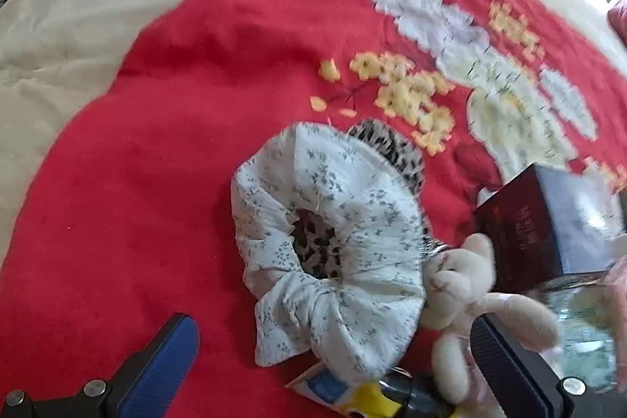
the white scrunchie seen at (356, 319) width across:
7.5 cm
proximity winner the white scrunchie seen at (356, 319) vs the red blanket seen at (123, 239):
the white scrunchie
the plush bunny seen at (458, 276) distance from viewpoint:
14.6 cm
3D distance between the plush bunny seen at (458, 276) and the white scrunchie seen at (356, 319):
5.6 cm
